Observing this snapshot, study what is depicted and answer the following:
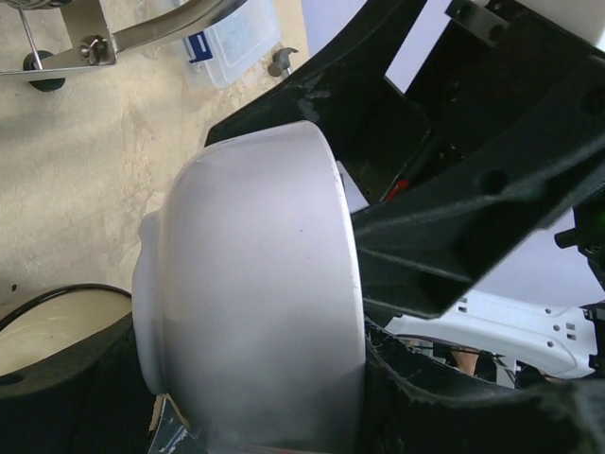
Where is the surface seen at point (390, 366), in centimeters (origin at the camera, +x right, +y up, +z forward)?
(1.8, -2.9, 8.5)

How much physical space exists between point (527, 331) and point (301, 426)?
397 mm

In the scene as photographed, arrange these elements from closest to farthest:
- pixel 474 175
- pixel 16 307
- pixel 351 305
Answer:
1. pixel 351 305
2. pixel 474 175
3. pixel 16 307

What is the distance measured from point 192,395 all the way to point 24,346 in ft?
0.665

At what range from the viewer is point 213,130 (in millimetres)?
182

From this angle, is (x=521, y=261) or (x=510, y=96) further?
(x=521, y=261)

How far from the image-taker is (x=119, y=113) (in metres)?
0.295

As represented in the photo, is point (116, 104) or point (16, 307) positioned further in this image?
point (116, 104)

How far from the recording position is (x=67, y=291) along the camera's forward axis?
0.189m

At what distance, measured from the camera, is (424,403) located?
62 mm

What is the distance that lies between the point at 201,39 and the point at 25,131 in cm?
15.5

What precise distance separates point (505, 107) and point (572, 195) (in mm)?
40

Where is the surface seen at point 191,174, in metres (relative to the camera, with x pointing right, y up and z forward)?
(-0.029, 0.014, 0.104)

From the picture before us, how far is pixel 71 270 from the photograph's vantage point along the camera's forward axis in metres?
0.259

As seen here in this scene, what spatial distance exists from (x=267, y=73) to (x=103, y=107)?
262 millimetres

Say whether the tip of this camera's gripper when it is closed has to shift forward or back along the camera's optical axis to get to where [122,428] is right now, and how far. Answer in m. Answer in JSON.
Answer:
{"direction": "back", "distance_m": 0.048}

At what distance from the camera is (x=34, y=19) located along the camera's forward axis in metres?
0.235

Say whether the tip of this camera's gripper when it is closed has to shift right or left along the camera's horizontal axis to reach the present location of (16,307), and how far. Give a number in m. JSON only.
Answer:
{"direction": "left", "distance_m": 0.109}

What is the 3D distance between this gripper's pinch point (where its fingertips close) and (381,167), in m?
0.087

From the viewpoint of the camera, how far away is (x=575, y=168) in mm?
126

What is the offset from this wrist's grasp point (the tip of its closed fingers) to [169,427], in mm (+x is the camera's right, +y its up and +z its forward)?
(-94, -145, 188)

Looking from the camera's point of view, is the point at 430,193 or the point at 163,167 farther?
the point at 163,167

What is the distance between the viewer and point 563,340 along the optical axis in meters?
0.410

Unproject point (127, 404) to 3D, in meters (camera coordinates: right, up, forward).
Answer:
(-0.046, -0.046, 0.102)

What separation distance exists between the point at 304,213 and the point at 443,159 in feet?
0.327

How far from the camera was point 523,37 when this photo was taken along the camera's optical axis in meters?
0.145

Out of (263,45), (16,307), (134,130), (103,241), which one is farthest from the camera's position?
(263,45)
